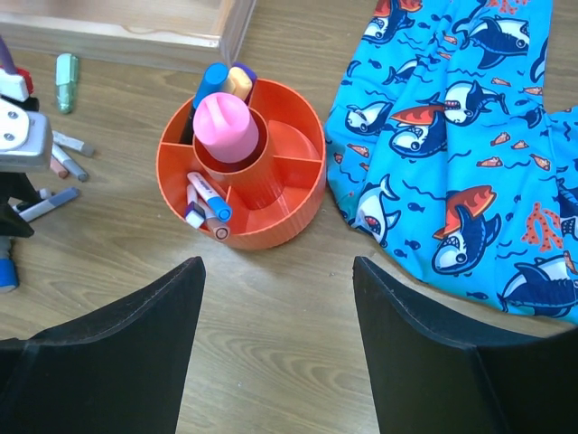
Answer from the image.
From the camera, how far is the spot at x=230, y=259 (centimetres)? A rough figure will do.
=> 38
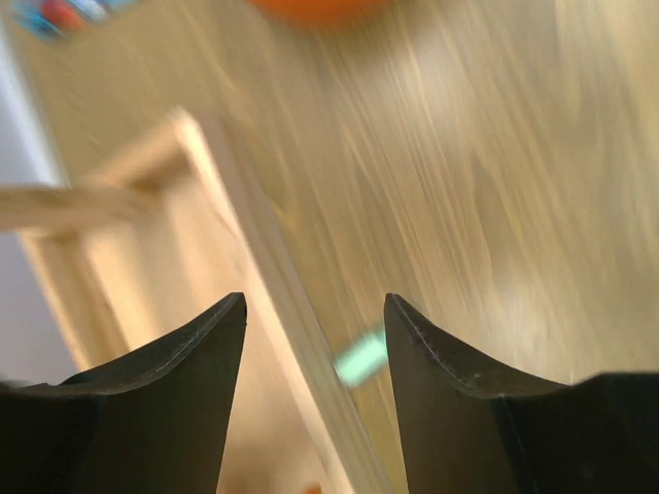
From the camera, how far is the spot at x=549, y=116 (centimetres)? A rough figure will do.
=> 26
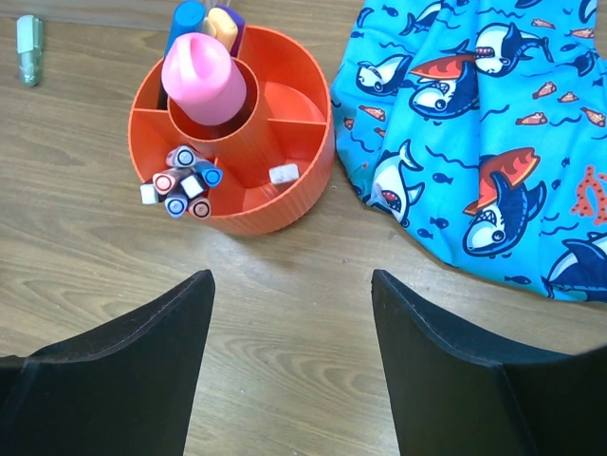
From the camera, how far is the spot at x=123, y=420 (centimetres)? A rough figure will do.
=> 8
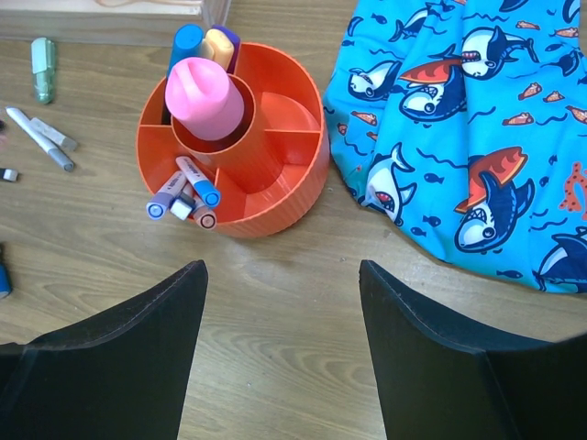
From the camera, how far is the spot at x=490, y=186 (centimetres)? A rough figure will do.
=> 27
